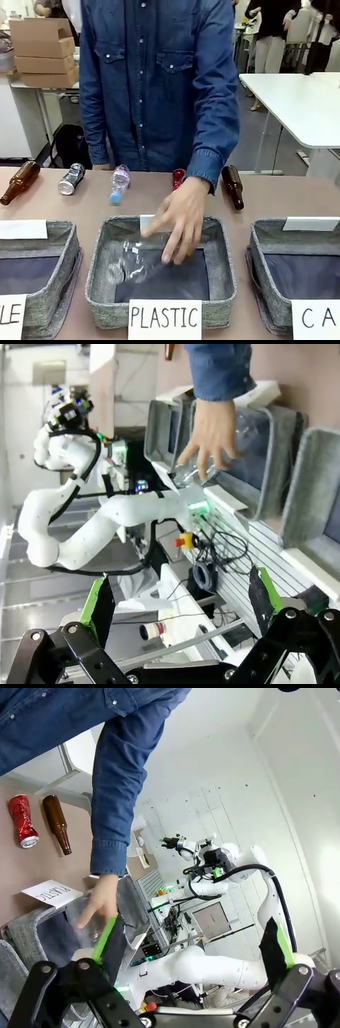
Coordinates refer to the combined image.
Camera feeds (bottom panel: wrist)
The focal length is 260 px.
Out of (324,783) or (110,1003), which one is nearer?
(110,1003)

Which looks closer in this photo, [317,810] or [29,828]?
[29,828]

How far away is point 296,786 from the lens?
2737 mm

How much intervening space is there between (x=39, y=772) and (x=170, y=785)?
187.1 centimetres

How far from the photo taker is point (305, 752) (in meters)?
2.24

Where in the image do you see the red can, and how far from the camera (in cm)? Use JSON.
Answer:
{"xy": [21, 819], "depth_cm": 55.5}

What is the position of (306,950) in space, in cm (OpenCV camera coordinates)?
(215.0, 146.1, 346.2)

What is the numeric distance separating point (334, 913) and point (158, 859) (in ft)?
8.23

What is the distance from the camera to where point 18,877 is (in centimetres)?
52.2

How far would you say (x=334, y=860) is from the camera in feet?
8.14

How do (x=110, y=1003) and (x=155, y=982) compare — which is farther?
(x=155, y=982)

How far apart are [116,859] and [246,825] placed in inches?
123.42

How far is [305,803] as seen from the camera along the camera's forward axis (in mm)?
2698

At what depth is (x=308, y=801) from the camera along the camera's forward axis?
261.1 centimetres

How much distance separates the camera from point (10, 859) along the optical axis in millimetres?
516

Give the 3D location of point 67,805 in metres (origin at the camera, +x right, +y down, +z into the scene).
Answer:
(-0.393, -0.203, 0.922)

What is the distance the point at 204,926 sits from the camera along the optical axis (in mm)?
2925

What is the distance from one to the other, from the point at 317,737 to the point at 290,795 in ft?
3.79
